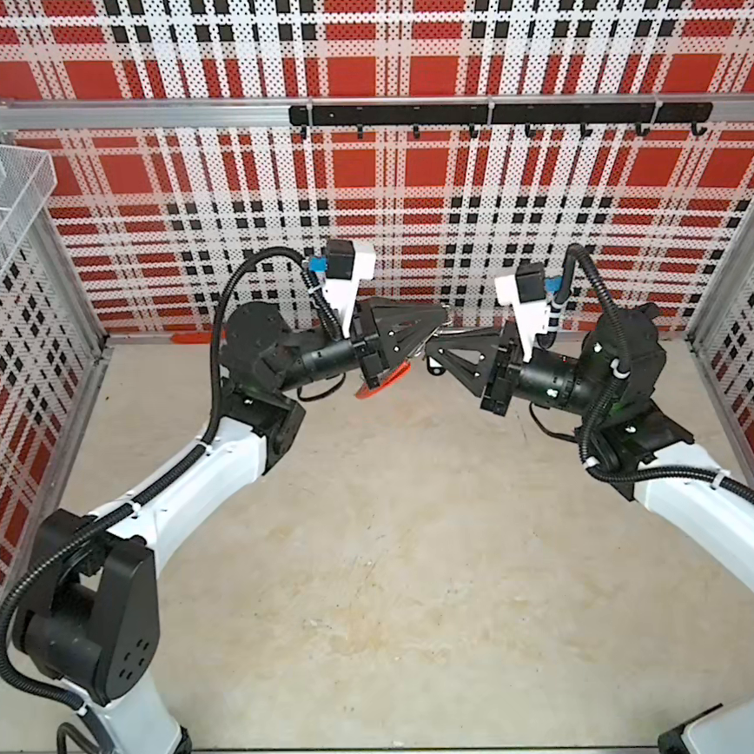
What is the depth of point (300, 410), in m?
0.67
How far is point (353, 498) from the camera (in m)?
1.02
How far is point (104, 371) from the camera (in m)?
1.21
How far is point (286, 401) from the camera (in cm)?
65.7
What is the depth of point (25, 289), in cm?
106.4
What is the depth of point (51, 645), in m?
0.48
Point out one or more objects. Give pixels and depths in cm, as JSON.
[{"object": "black hook rail", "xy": [583, 115], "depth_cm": 91.7}]
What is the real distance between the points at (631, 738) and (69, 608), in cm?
71.1
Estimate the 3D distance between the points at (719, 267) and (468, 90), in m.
0.59
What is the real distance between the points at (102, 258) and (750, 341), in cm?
117.1
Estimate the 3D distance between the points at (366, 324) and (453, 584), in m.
0.47
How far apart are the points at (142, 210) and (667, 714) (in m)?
1.08
